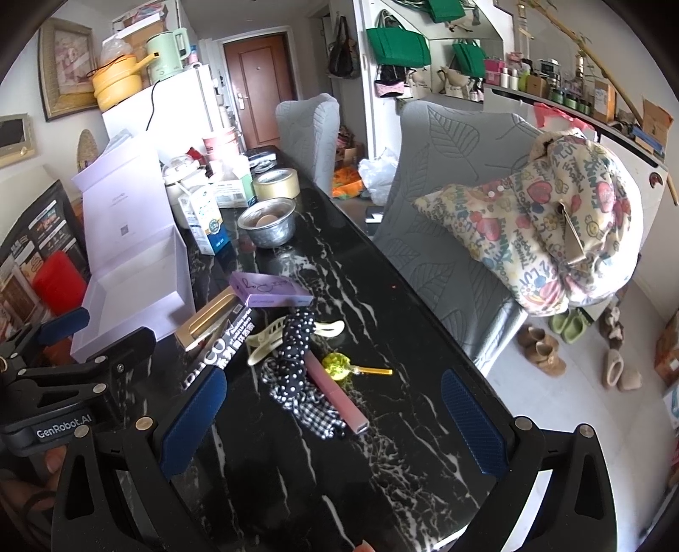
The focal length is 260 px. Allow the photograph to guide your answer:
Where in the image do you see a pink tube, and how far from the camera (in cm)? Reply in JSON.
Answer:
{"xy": [335, 391], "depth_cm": 21.6}

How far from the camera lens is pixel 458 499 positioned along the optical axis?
0.150 metres

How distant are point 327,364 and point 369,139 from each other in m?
2.078

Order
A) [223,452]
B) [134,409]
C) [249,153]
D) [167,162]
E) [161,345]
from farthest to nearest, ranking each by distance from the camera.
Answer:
[249,153], [167,162], [161,345], [134,409], [223,452]

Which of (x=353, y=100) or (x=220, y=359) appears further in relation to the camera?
(x=353, y=100)

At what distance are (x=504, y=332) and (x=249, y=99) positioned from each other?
4056mm

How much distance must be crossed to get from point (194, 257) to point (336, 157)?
86.59 inches

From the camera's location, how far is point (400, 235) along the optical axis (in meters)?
0.553

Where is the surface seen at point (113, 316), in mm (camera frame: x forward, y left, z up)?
(350, 401, -48)

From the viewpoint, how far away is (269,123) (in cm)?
325.2

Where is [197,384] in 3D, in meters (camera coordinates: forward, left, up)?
(0.089, 0.054, -0.038)

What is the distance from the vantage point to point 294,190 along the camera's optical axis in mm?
550

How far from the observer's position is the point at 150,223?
1.355 ft

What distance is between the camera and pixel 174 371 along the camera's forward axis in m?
0.272

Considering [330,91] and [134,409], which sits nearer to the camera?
[134,409]

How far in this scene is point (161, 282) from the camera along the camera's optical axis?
0.397 metres

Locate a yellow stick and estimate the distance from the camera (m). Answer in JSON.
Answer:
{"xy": [339, 366], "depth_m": 0.235}

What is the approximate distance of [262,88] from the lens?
111.54 inches

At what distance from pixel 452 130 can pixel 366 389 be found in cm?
47.8
